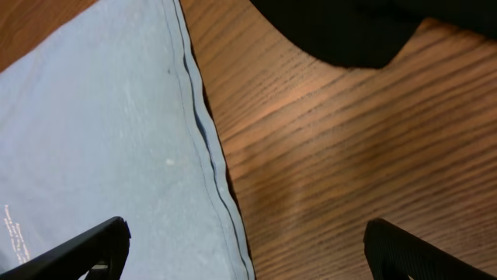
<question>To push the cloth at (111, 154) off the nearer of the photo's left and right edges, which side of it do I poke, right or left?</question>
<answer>right</answer>
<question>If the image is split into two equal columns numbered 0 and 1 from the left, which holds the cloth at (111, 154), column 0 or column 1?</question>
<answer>column 0</answer>
